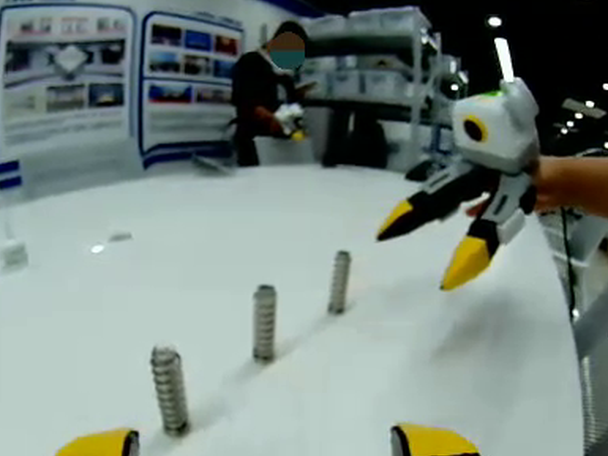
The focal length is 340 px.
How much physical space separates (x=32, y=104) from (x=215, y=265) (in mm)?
1950

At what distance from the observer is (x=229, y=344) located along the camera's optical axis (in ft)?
0.791

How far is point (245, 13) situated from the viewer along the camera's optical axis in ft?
8.247

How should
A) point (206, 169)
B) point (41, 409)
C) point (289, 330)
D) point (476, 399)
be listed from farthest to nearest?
point (206, 169) → point (289, 330) → point (476, 399) → point (41, 409)

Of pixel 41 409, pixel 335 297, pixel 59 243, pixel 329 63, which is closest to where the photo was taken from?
pixel 41 409

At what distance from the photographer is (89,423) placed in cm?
14.2

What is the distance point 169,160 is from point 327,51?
1746 mm

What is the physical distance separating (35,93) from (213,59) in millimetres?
1413

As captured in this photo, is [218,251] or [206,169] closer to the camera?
[218,251]

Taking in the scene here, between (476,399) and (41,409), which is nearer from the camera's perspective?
(41,409)

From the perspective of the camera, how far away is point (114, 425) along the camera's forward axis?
5.75 inches

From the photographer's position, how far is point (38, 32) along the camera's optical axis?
127.4 centimetres

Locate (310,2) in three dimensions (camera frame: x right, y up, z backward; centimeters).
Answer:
(16.0, 252.5, -312.2)

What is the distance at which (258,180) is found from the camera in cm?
104.0

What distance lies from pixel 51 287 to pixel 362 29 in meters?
2.721

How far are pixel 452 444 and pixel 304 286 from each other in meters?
0.271

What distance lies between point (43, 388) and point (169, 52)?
2.506 m

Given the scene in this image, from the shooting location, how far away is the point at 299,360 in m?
0.232

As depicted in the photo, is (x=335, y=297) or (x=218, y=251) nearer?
(x=335, y=297)

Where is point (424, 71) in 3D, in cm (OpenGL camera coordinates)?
(108.3, 139.7, -261.1)

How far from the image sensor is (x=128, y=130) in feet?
6.518

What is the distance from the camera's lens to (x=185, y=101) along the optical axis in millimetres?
2293

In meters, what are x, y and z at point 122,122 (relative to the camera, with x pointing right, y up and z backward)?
(-1.176, 0.751, -1.933)
